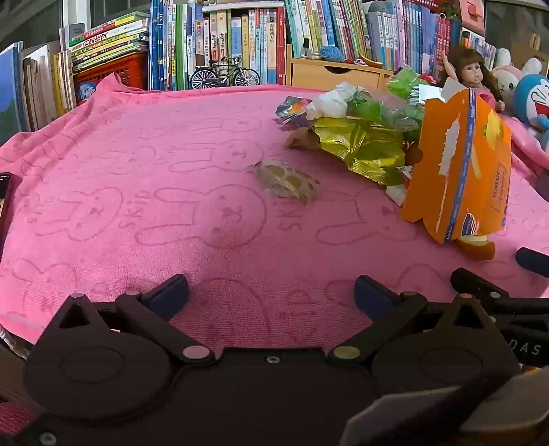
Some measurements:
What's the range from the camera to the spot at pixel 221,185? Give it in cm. 24.1 cm
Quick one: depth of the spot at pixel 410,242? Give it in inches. 7.4 in
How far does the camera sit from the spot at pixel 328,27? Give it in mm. 553 mm
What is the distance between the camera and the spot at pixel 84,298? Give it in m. 0.073 m
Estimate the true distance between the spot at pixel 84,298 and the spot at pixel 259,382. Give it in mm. 72 mm
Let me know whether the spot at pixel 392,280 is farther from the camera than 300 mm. nope
